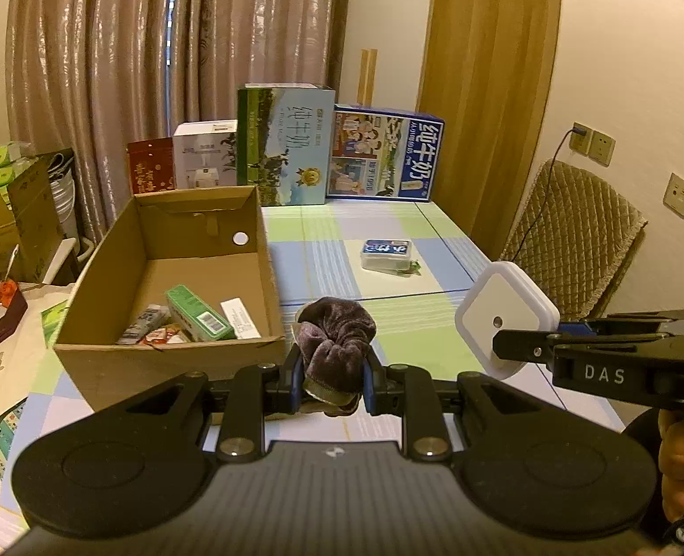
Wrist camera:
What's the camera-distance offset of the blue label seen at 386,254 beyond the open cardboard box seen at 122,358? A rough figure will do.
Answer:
about 34 cm
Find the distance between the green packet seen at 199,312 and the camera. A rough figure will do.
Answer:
about 36 cm
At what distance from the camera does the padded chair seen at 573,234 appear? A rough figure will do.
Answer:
about 80 cm
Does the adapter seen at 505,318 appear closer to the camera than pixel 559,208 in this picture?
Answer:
yes
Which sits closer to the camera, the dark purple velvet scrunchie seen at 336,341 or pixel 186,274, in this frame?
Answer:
the dark purple velvet scrunchie seen at 336,341
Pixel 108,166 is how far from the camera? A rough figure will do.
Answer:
about 129 cm
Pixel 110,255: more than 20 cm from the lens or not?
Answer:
yes
